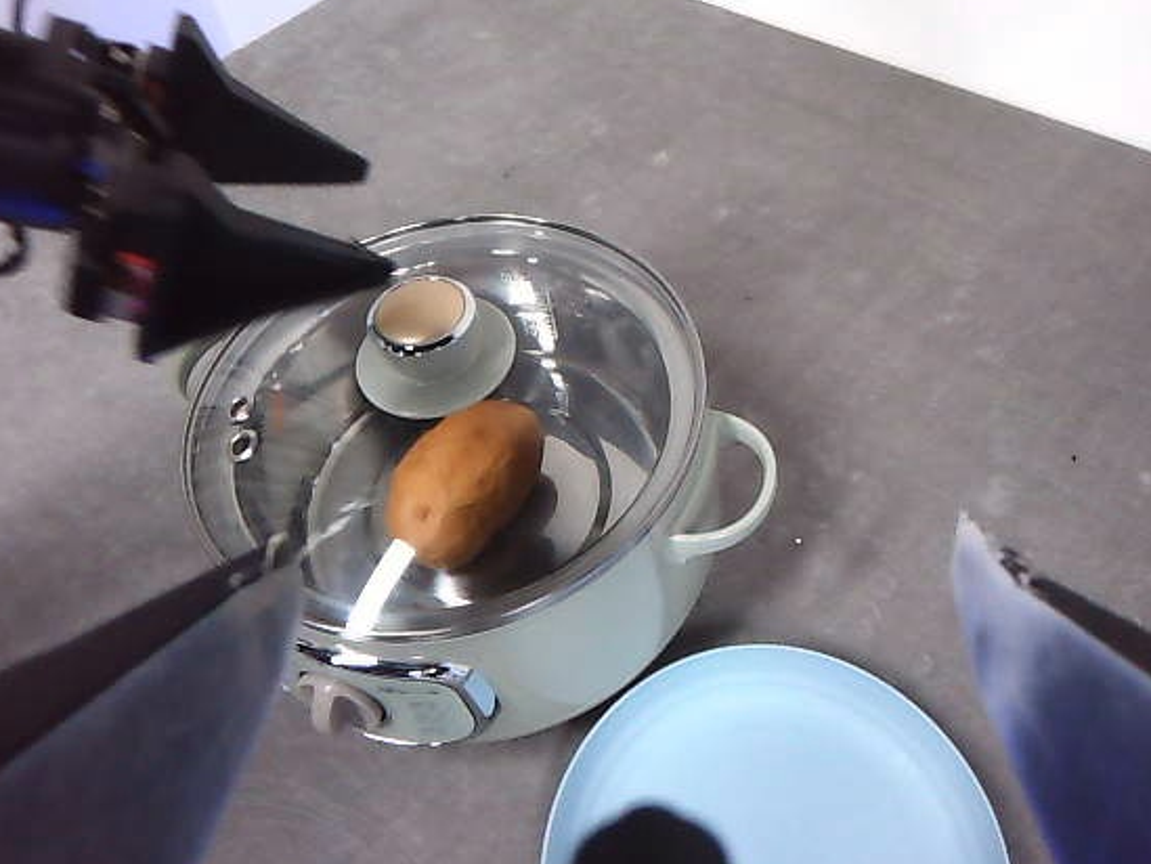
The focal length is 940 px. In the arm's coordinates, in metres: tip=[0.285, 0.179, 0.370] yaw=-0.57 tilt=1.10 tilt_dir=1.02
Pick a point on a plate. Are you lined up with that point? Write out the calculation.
Plate: at (783, 749)
Going straight down, the gripper lands: below the image
Gap right in the image ≈ 0.063 m
Gap up in the image ≈ 0.103 m
Image right, in the arm's axes = (cos(yaw), sin(yaw)) = (cos(-0.57), sin(-0.57)) = (0.842, -0.540)
Image up, in the arm's axes = (-sin(yaw), cos(yaw)) = (0.540, 0.842)
Move = gap right × image right + gap up × image up = 0.063 × (0.842, -0.540) + 0.103 × (0.540, 0.842) = (0.109, 0.053) m
Goal = tip + move = (0.285, 0.179) + (0.109, 0.053) = (0.394, 0.232) m
Distance to move = √(0.109² + 0.053²) = 0.121 m
Lined up (within 0.02 m)? 0.121 ≥ 0.02, so no
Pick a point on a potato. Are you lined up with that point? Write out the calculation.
Potato: at (466, 477)
Going straight down, the gripper lands: below the image
Gap right in the image ≈ -0.088 m
Gap up in the image ≈ 0.198 m
Image right, in the arm's axes = (cos(yaw), sin(yaw)) = (cos(-0.57), sin(-0.57)) = (0.842, -0.540)
Image up, in the arm's axes = (-sin(yaw), cos(yaw)) = (0.540, 0.842)
Move = gap right × image right + gap up × image up = -0.088 × (0.842, -0.540) + 0.198 × (0.540, 0.842) = (0.033, 0.214) m
Goal = tip + move = (0.285, 0.179) + (0.033, 0.214) = (0.318, 0.393) m
Distance to move = √(0.033² + 0.214²) = 0.217 m
Lined up (within 0.02 m)? 0.217 ≥ 0.02, so no
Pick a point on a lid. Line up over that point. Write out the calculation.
Lid: at (290, 451)
Going straight down, the gripper lands: below the image
Gap right in the image ≈ -0.183 m
Gap up in the image ≈ 0.225 m
Image right, in the arm's axes = (cos(yaw), sin(yaw)) = (cos(-0.57), sin(-0.57)) = (0.842, -0.540)
Image up, in the arm's axes = (-sin(yaw), cos(yaw)) = (0.540, 0.842)
Move = gap right × image right + gap up × image up = -0.183 × (0.842, -0.540) + 0.225 × (0.540, 0.842) = (-0.033, 0.288) m
Goal = tip + move = (0.285, 0.179) + (-0.033, 0.288) = (0.252, 0.467) m
Distance to move = √((-0.033)² + 0.288²) = 0.290 m
Lined up before the move (within 0.02 m)? 0.290 ≥ 0.02, so no
